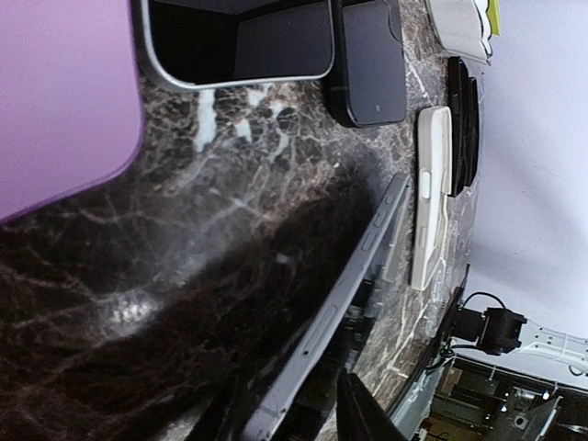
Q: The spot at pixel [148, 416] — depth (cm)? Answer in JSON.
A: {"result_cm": 7.7}
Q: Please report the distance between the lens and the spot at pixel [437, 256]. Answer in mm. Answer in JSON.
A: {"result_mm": 313}
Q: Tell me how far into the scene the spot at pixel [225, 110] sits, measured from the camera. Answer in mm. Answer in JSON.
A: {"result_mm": 82}
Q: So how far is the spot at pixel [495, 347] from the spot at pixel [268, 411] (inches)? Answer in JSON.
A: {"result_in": 22.8}
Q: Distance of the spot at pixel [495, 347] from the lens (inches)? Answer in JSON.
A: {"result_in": 18.0}
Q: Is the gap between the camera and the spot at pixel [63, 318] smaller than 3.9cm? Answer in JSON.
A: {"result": false}
